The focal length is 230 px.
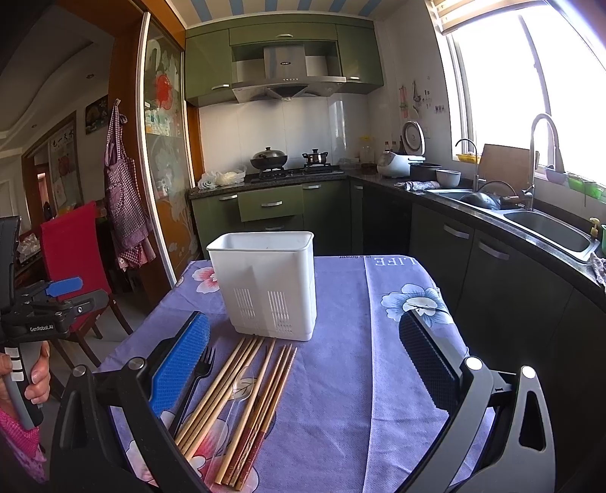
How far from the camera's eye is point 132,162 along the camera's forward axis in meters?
1.009

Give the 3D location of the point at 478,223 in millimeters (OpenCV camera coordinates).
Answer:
(554, -84, 574)

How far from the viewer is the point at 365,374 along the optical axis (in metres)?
0.268

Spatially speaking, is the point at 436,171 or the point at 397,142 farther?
the point at 397,142

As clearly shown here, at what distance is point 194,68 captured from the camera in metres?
1.381

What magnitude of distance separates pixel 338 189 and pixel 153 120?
144.9cm

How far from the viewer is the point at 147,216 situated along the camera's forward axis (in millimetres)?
1146

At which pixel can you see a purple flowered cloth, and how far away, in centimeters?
(341, 379), 26.8 centimeters

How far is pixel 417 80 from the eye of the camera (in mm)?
1278

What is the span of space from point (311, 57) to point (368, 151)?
3.881 feet

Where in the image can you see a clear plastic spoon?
(237, 391)

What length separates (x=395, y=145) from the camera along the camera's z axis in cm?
177.4

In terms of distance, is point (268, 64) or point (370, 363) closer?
point (370, 363)

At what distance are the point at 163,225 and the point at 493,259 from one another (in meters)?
1.598

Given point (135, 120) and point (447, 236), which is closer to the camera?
point (447, 236)

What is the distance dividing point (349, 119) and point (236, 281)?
2.338 m

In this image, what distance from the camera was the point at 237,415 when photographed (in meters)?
0.224

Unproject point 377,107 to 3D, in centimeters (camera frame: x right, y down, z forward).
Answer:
(75.0, -139.8, 189.1)

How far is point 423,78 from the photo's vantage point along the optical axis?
121.1 cm
